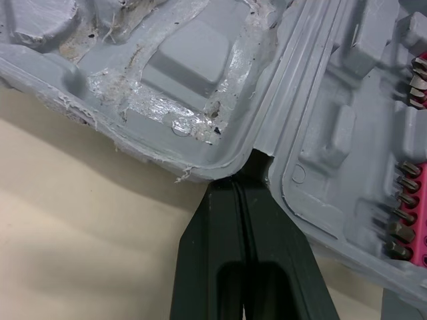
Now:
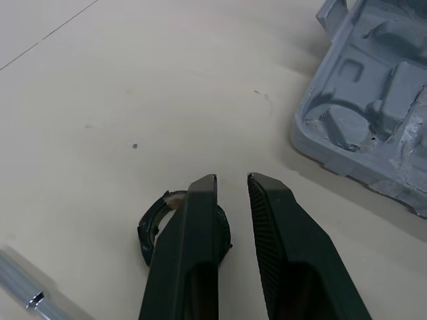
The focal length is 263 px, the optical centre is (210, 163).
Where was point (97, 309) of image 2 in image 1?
out of view
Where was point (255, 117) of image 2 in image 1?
out of view
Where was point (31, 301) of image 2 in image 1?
out of view
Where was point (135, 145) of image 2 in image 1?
out of view
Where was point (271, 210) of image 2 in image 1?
on the gripper
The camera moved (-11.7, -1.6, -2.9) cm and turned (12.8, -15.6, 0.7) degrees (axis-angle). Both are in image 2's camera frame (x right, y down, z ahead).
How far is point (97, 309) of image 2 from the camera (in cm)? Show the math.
Same point in image 1: out of view, so can't triangulate
Depth ≈ 10.6 cm
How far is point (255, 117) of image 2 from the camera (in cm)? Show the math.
Same point in image 1: out of view, so can't triangulate
Depth ≈ 15.7 cm
